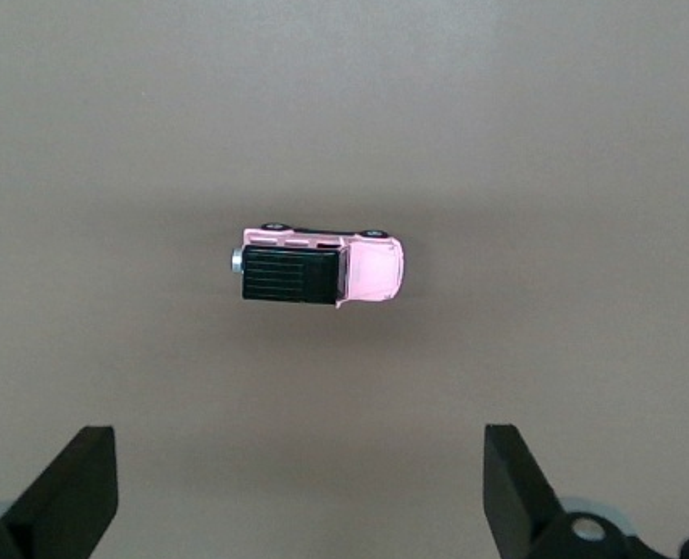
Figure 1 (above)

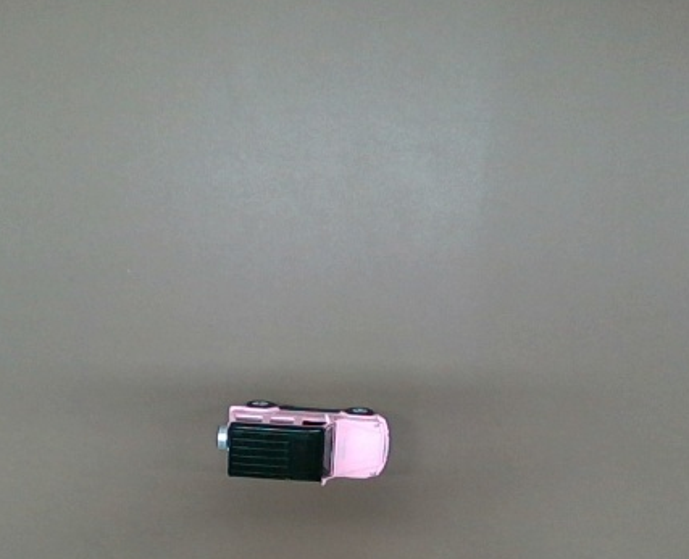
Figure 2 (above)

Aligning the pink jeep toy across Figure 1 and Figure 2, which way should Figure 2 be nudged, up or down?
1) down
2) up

2

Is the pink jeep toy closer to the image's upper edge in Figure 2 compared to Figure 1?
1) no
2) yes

1

